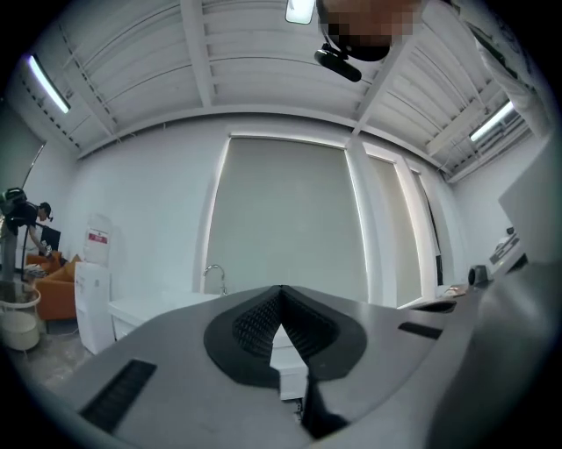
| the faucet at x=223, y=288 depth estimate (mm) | 775 |
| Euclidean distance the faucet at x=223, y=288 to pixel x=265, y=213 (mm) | 712 |
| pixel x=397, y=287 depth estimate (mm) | 1129 |
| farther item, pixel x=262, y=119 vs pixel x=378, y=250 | pixel x=262, y=119 |
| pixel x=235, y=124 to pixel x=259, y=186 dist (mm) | 849 |
